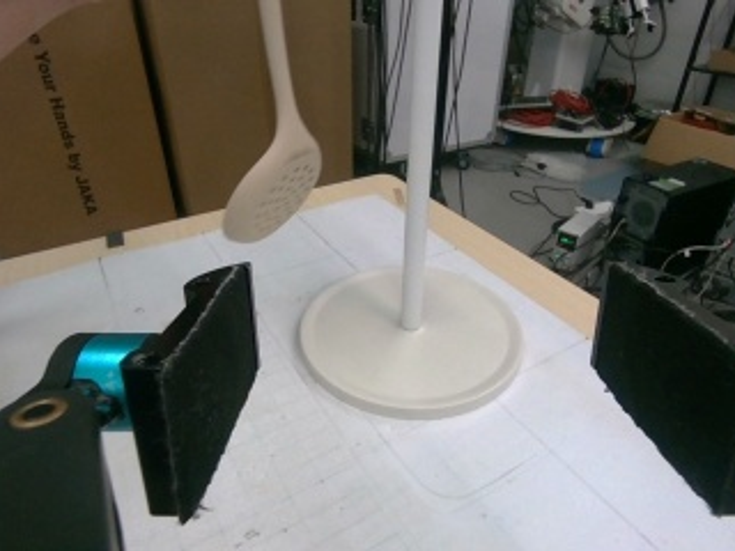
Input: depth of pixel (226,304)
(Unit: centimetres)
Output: 8 centimetres.
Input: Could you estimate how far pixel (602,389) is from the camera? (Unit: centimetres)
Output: 42 centimetres.
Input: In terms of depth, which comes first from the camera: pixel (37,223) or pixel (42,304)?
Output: Pixel (42,304).
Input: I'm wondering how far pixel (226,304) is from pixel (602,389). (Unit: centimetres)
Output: 41 centimetres.
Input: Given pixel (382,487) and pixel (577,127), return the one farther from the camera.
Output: Pixel (577,127).
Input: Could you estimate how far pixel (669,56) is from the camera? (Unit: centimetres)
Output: 301 centimetres.
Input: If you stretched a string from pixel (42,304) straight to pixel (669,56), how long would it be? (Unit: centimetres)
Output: 359 centimetres.
